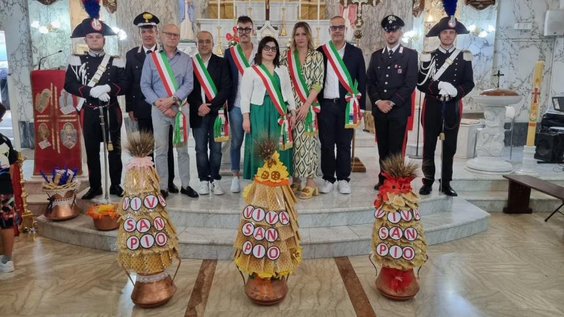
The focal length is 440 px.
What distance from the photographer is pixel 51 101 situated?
4.70 m

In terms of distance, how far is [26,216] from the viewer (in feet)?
13.4

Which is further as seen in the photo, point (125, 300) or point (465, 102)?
point (465, 102)

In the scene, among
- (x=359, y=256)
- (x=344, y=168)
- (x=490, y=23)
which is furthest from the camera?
(x=490, y=23)

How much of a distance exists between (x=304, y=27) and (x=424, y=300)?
2384mm

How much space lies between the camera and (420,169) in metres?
5.53

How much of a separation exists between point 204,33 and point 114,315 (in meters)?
2.41

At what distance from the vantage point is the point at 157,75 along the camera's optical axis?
12.5 ft

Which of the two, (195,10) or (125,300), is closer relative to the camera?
(125,300)

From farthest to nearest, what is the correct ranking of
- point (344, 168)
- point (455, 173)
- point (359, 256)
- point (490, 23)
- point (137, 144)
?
point (490, 23) > point (455, 173) > point (344, 168) > point (359, 256) > point (137, 144)

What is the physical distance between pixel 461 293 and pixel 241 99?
2315mm

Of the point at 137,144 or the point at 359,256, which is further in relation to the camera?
the point at 359,256

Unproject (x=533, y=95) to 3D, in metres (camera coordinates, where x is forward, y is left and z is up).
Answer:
(5.56, -3.21, 0.81)

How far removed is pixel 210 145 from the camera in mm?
4121

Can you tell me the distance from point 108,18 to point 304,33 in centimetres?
562

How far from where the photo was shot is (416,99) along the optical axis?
725 cm

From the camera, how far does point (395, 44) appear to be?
3990 mm

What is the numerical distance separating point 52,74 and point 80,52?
9.52 ft

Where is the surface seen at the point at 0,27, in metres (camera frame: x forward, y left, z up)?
(7.16, 4.62, 2.15)

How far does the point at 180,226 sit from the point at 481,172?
12.5 feet

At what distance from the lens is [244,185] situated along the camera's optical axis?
15.0 feet

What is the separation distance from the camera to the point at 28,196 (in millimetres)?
4660

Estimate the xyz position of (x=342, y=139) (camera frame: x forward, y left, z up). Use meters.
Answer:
(4.13, -0.57, 0.18)
